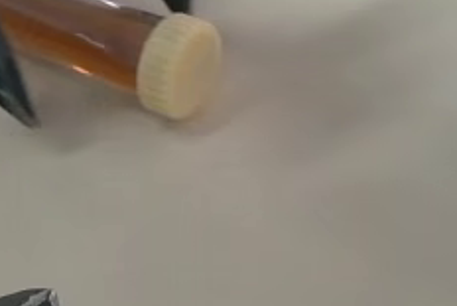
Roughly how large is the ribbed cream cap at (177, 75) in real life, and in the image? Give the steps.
True span ≈ 3.3 cm
Edges: (164, 114), (196, 19)
Span in pixels = √((196 - 164)² + (114 - 19)²) = 100 px
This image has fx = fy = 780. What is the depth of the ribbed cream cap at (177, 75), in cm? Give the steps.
Distance = focal length · true span / span in pixels = 780 · 3.3 / 100 = 25.7 cm
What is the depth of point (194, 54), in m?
0.259
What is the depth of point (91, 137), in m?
0.278
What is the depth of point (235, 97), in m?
0.285
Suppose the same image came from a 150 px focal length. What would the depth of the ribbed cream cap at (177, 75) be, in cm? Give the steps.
Distance = focal length · true span / span in pixels = 150 · 3.3 / 100 = 5.0 cm
